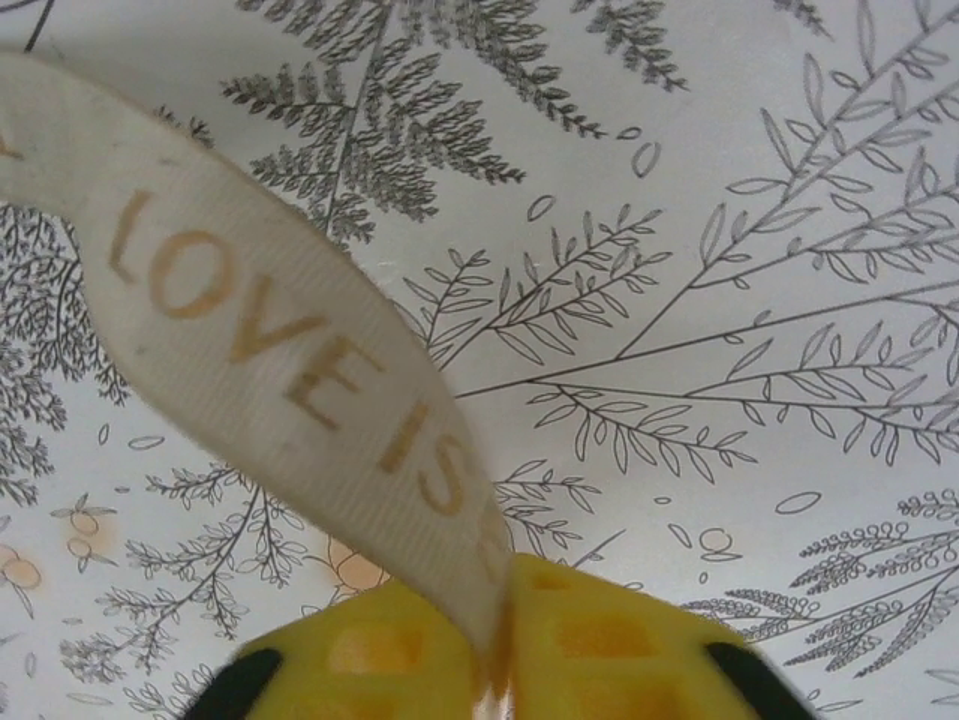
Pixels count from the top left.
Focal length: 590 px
[request] Is the printed ribbon at (231, 314) to the right of the paper at (708, 396) or to the left of it, in the image?
[reply] left
[request] Relative to where the printed ribbon at (231, 314) is, is the paper at (708, 396) farther from the lens or closer to it?
[reply] farther
[request] Retreating from the printed ribbon at (231, 314): gripper down or up in the image?
[reply] down
